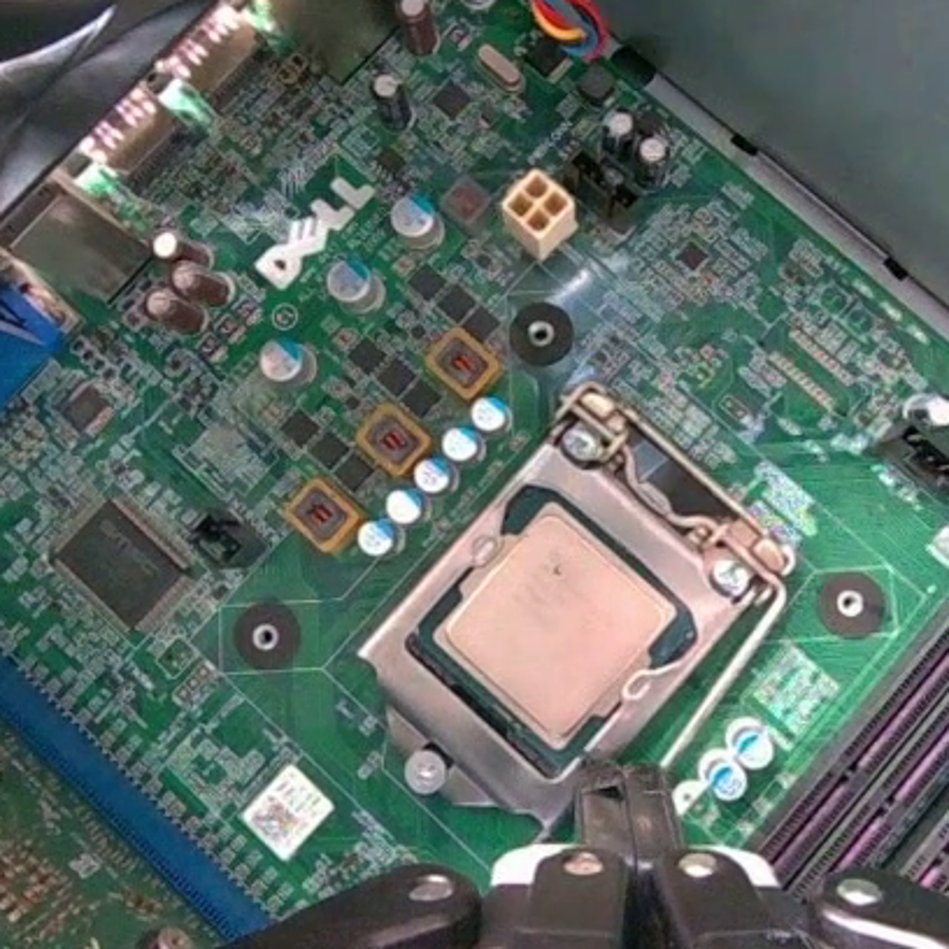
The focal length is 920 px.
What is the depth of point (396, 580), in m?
0.169
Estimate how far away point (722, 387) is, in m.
0.174
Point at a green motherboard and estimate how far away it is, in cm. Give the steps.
Pixel: (719, 319)
Endpoints: (178, 824), (715, 148)
Apparent size = sqrt((715 - 178)^2 + (824 - 148)^2) = 863 px
True size: about 16.2 cm
Distance = focal length * true size / apparent size = 920 * 16.2 / 863 = 17.3 cm
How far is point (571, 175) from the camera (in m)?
0.173
